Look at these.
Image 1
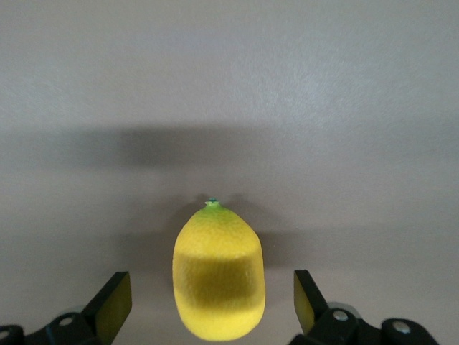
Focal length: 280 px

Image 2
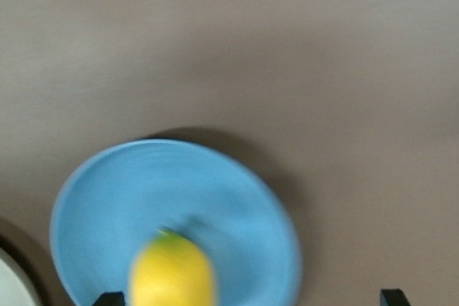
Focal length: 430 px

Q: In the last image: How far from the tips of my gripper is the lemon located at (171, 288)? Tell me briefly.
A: Straight-line range from the fingertips to the lemon located at (171, 288): 16 cm.
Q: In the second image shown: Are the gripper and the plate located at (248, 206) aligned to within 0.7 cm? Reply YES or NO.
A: NO
